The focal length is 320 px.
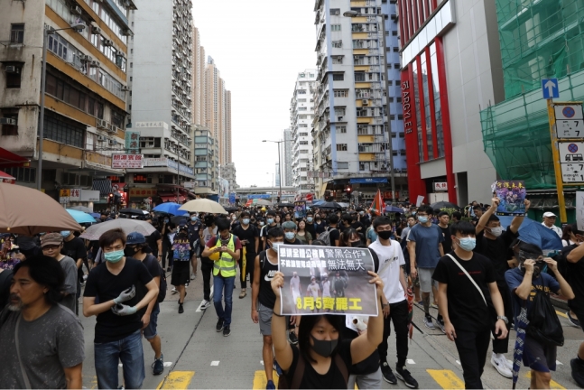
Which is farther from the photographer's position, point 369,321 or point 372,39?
point 372,39

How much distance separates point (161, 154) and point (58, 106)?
23.9m

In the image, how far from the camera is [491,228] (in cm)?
461

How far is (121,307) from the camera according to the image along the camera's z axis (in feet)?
9.60

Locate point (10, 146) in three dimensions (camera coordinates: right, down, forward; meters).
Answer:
(-13.33, -2.29, 15.37)

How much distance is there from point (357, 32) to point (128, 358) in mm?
50680

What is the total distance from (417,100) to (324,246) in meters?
31.9

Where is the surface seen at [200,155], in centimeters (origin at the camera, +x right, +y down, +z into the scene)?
(-1712, -738, 6100)

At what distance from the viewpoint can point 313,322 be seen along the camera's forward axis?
6.56ft

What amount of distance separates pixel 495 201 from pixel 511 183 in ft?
2.91

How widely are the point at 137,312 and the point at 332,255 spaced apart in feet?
6.87

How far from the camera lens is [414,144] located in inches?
1235

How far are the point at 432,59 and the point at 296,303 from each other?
3046 centimetres

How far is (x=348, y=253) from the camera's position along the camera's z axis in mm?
2252

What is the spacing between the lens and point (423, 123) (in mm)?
29719

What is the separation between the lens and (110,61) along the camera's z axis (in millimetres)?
23516

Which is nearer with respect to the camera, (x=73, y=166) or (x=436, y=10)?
(x=73, y=166)

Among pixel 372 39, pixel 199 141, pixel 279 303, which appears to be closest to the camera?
pixel 279 303

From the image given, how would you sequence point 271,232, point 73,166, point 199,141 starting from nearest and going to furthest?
point 271,232, point 73,166, point 199,141

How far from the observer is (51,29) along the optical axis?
54.6 feet

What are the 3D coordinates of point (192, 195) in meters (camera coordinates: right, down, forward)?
(-14.77, 0.07, 48.31)

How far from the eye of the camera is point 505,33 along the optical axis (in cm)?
1623
